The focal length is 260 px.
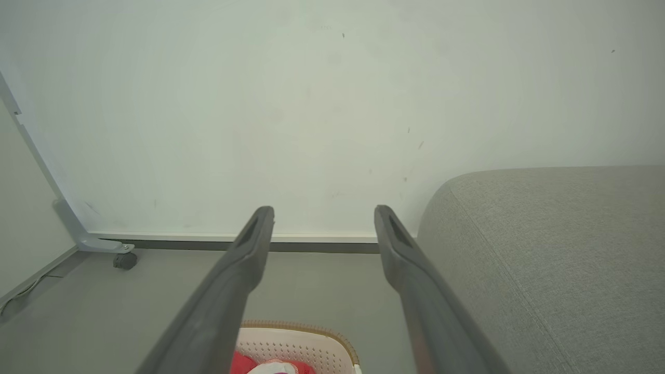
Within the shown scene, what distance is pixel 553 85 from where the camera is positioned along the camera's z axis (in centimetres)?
51.9

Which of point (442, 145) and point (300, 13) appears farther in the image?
point (442, 145)

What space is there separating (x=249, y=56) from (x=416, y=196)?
525mm

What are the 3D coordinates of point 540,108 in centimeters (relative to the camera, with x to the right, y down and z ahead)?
(45.4, -21.2, 54.4)

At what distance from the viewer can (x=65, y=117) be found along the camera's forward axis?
664 millimetres

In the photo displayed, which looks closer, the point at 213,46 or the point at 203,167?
the point at 213,46

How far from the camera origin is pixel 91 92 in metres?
0.625

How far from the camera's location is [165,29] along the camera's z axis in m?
0.544

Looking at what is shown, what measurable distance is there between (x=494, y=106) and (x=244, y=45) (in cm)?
56.6

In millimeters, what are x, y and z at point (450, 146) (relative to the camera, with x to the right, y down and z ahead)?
(277, -140, 606)

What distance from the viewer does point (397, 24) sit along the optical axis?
1.637 ft

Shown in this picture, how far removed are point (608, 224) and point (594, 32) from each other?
43.4cm

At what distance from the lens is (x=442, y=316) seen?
2.60 inches

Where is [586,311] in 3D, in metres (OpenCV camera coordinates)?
(0.237, 0.100, 0.226)

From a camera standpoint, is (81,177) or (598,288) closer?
(598,288)

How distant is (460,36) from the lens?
0.497 meters

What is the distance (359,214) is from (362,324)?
11.28 inches

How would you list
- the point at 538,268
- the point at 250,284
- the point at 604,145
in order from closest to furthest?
1. the point at 250,284
2. the point at 538,268
3. the point at 604,145

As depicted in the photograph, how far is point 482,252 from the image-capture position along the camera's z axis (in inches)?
13.51

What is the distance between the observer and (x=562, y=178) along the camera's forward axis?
0.414m

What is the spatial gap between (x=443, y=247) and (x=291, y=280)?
1.465 feet

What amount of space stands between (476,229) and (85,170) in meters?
1.049

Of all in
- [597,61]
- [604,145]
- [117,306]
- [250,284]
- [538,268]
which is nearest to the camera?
[250,284]
